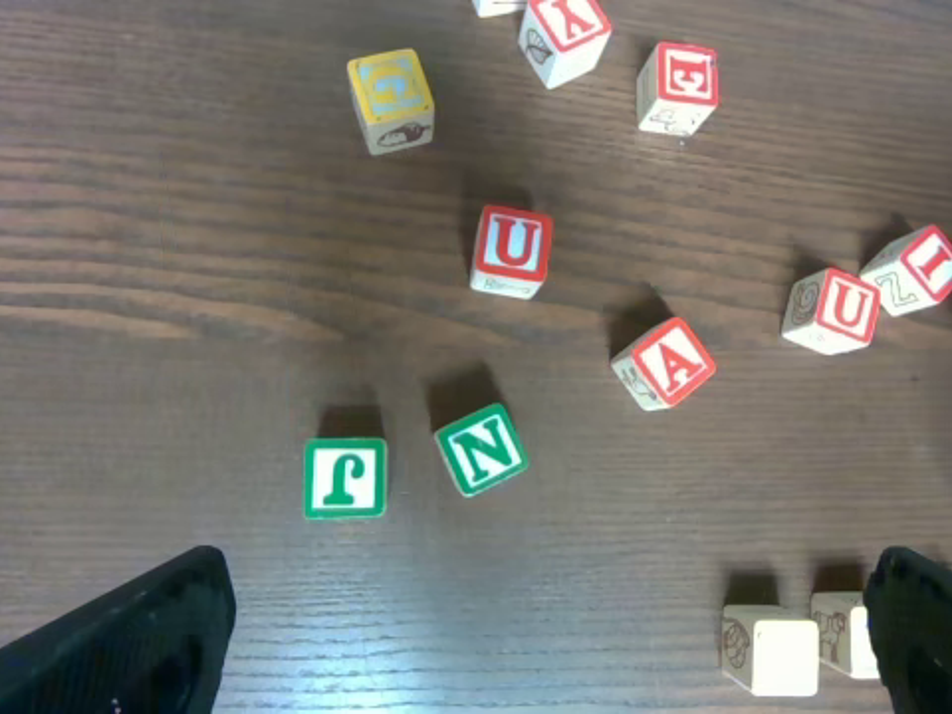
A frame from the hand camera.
In this image, the red-bordered cube at (832, 308) sits on the gripper's right.
Laterally, the red-lettered cube at (665, 365) lies away from the gripper tips by 2 in right.
Along the gripper's pointing direction, the red-lettered cube at (665, 365) lies ahead of the fingertips by 7 in.
Looking down the gripper's axis, the fingertips are behind the green-bordered airplane cube at (480, 445) by 6 in.
Only counting the approach direction, the red-bordered cube at (832, 308) is forward of the fingertip plane by 8 in.
